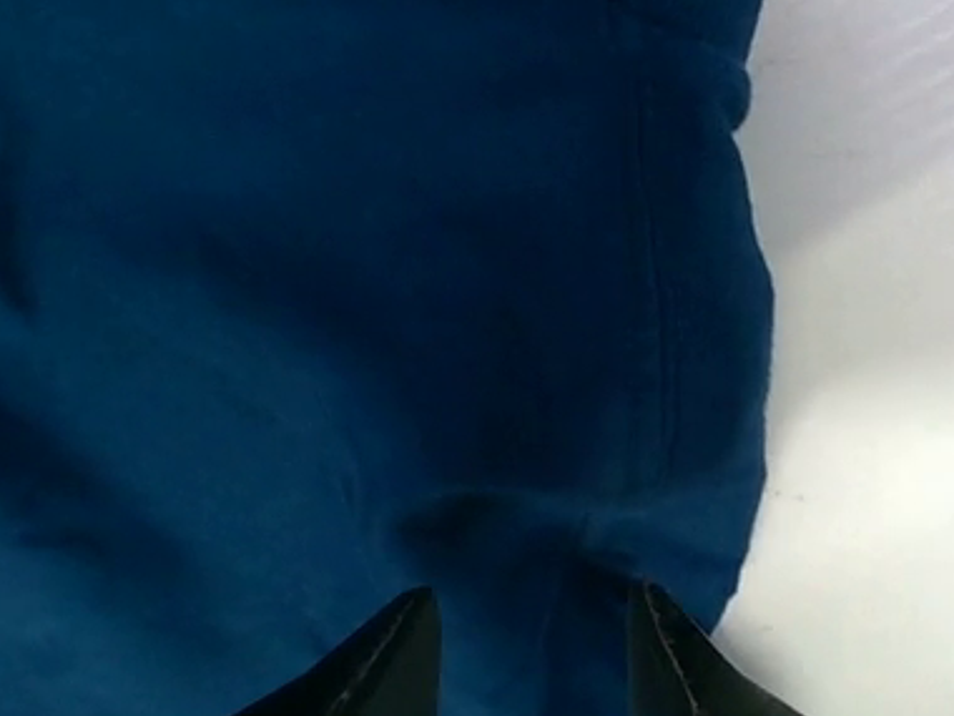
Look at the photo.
The left/right displacement of the navy cloth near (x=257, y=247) relative to the tool tip is 43 millimetres to the left.
Moving straight along its axis, the tool tip reaches the level of the navy cloth after 46 millimetres.
